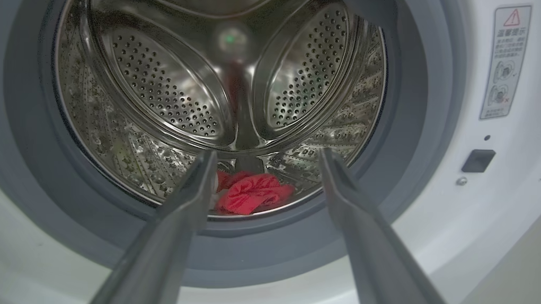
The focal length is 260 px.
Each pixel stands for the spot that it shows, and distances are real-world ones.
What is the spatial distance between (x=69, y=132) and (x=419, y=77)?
0.309 m

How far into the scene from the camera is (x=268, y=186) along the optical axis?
14.97 inches

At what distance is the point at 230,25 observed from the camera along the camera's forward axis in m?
0.483

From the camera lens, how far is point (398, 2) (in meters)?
0.154

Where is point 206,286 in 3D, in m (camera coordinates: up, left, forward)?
(-0.142, 0.067, 0.281)

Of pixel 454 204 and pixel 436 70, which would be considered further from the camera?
pixel 454 204

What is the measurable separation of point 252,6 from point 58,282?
0.481 meters

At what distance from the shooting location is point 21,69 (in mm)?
165

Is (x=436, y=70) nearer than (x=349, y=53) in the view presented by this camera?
Yes

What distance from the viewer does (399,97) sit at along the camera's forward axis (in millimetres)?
227

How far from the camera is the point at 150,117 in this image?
57.7 cm

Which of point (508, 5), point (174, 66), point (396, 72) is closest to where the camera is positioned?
point (508, 5)

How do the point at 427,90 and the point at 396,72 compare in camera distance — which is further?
the point at 396,72

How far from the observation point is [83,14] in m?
0.442

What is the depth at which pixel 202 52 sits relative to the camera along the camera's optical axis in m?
0.501

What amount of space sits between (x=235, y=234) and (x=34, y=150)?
212mm

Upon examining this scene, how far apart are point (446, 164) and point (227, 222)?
0.811 ft

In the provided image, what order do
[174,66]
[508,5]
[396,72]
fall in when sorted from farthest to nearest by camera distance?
[174,66], [396,72], [508,5]

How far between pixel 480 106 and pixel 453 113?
22 millimetres

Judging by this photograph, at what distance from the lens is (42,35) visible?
182 mm

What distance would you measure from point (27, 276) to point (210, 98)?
40.6cm

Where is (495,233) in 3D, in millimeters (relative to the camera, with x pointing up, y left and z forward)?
(-80, -219, 250)

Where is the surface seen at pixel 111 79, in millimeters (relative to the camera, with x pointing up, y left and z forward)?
(146, 322, 523)
